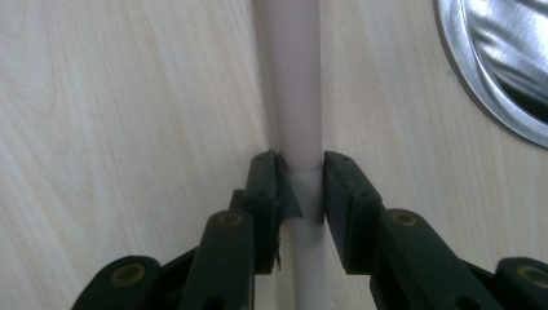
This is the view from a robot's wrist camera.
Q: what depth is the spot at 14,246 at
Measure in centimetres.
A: 10.9 centimetres
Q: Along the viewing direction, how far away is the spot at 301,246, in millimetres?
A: 93 millimetres
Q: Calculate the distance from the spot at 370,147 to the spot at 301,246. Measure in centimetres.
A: 5.1 centimetres
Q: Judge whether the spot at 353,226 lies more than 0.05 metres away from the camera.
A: Yes
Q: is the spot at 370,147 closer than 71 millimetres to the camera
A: No
